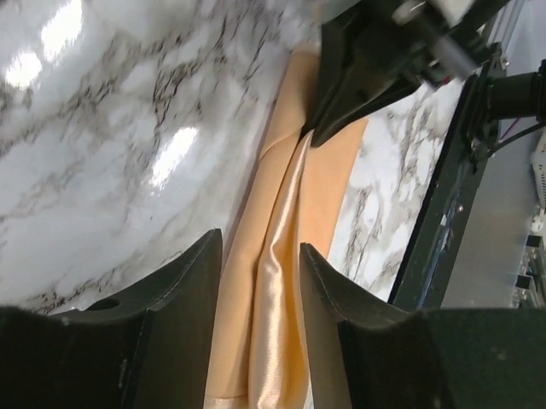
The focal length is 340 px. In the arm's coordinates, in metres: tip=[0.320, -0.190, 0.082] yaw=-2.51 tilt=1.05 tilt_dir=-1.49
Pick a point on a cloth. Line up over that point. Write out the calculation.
Cloth: pixel (258, 371)
Going straight down, the gripper lands at: (193, 237)
Error right in the picture ≈ 0.030 m
Error up in the picture ≈ -0.081 m
Picture right, in the arm's axes = (cos(yaw), sin(yaw)) = (cos(-2.51), sin(-2.51)) = (-0.807, -0.590)
Picture up, in the arm's axes = (-sin(yaw), cos(yaw)) = (0.590, -0.807)
Move = error right × picture right + error up × picture up = 0.030 × (-0.807, -0.590) + (-0.081) × (0.590, -0.807) = (-0.072, 0.048) m
Target = tip + move = (0.320, -0.190) + (-0.072, 0.048) = (0.248, -0.142) m
Distance to move = √((-0.072)² + 0.048²) = 0.087 m
Lined up before moving (within 0.02 m)? 0.087 ≥ 0.02, so no
